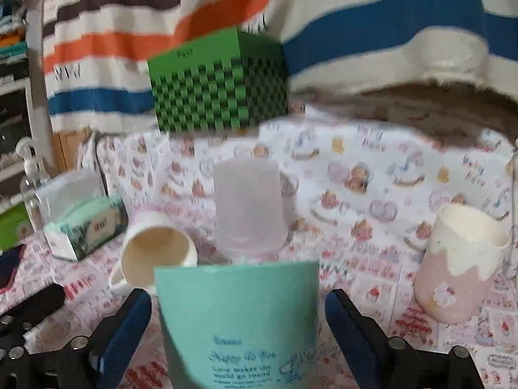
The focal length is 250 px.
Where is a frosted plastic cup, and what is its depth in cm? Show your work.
Position in the image: (251, 225)
Opposite edges: (248, 158), (252, 257)
Apparent size = sqrt((252 - 248)^2 + (257 - 158)^2) = 99 px
True size: about 12.0 cm
Distance = focal length * true size / apparent size = 250 * 12.0 / 99 = 30.3 cm
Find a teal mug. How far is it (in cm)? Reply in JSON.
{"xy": [239, 328], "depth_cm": 7.8}
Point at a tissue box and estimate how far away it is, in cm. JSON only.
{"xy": [98, 219], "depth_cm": 35.3}
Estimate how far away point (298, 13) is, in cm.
25.6
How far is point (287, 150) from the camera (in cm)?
30.6
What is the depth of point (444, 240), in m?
0.152
